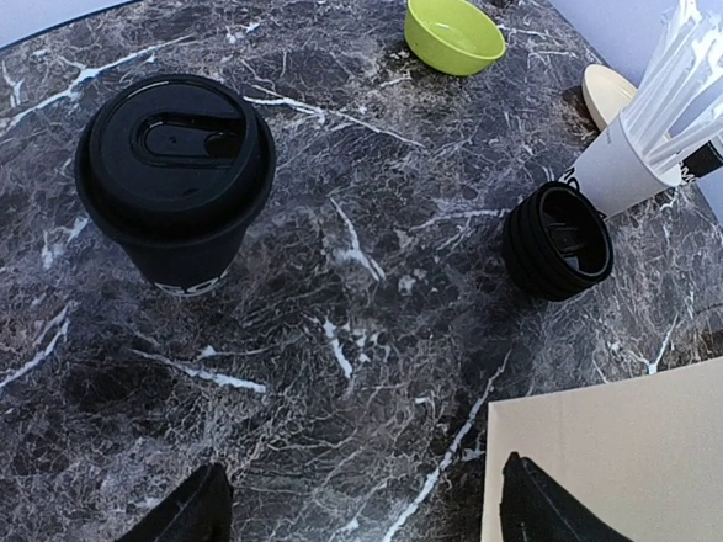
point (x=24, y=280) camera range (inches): 8.4
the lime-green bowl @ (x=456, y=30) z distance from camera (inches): 16.4
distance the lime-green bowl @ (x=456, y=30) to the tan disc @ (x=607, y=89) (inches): 11.0
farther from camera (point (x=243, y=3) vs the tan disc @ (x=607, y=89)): tan disc @ (x=607, y=89)
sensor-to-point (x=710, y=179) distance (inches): 22.8
